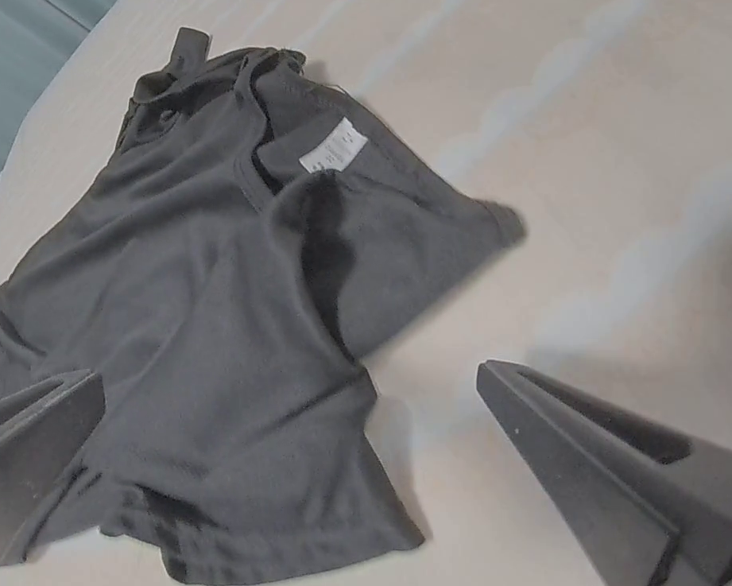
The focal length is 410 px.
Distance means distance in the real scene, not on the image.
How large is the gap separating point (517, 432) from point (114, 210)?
32.6 centimetres

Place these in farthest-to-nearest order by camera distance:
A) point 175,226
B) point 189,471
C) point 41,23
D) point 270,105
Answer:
point 41,23
point 175,226
point 270,105
point 189,471

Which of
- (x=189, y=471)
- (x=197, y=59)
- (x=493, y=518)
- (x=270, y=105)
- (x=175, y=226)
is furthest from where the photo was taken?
(x=197, y=59)

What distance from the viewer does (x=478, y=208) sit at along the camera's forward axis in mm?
143

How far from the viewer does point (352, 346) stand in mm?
155

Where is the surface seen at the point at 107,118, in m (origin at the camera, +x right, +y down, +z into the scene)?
(-0.320, -0.205, 0.412)

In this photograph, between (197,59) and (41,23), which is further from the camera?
(41,23)

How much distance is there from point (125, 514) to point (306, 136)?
0.217m

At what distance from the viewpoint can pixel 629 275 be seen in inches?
4.53

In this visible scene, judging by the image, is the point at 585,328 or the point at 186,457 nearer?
the point at 585,328

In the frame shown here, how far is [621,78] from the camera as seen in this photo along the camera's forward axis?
12.5cm

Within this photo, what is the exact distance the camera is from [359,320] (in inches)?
6.13

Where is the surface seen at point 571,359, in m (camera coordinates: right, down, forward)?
(0.059, 0.021, 0.119)

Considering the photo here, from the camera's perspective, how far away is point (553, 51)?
14.1 centimetres

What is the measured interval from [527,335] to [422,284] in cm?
3.8

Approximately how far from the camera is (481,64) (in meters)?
0.157

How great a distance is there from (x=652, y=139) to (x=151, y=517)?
252 millimetres

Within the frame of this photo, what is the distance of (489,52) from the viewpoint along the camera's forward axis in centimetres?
15.7

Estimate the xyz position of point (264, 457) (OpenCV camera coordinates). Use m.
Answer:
(-0.037, 0.065, 0.159)

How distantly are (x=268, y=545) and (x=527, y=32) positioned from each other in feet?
0.733

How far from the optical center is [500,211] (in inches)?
5.49

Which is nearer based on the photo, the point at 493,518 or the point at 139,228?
the point at 493,518

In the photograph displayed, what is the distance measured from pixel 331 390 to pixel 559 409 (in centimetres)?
8.8
